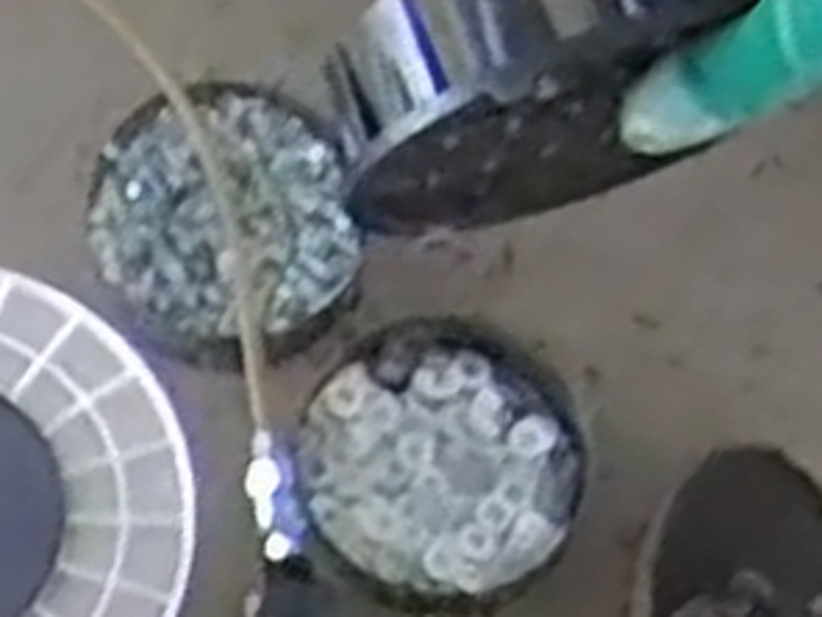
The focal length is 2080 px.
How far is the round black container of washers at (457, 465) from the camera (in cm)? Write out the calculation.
Endpoints: (440, 318), (440, 612)
Real span ≈ 13.8 cm
Apparent span = 612 - 318 = 294 px
Distance from the camera = focal length × real span / apparent span = 2080 × 13.8 / 294 = 97.6 cm
